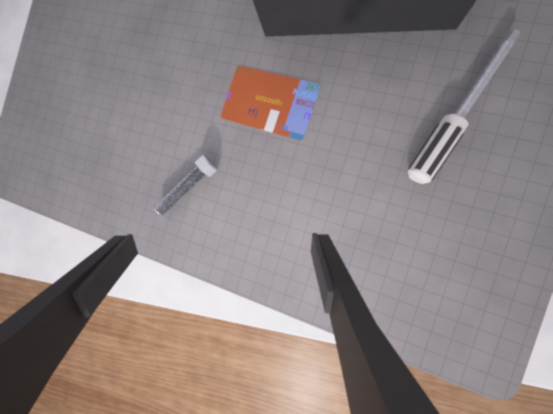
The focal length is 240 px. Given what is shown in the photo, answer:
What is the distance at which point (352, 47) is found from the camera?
0.715 ft

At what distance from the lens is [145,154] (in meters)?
0.258

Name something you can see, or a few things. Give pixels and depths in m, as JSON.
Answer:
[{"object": "bolt", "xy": [187, 184], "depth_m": 0.231}, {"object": "screwdriver", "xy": [455, 122], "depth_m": 0.182}, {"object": "card", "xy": [270, 102], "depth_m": 0.231}]

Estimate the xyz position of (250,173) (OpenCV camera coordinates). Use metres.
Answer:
(-0.025, -0.032, 0.233)

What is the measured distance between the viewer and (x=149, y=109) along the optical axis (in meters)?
0.259

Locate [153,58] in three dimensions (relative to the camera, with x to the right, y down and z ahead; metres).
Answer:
(-0.131, -0.159, 0.261)

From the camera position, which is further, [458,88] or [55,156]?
[55,156]

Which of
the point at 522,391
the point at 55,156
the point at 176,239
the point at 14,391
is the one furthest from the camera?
the point at 522,391

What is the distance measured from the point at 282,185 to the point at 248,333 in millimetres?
780

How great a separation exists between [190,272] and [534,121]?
0.317 meters

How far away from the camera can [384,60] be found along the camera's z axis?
21.2 centimetres

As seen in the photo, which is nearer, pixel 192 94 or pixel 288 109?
pixel 288 109

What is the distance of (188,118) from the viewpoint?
0.249m

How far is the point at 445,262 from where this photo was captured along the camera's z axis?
19.7cm

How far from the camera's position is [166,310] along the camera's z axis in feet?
3.006

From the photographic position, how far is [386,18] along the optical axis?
19.8 cm

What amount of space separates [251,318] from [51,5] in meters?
0.430

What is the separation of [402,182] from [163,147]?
0.760 feet
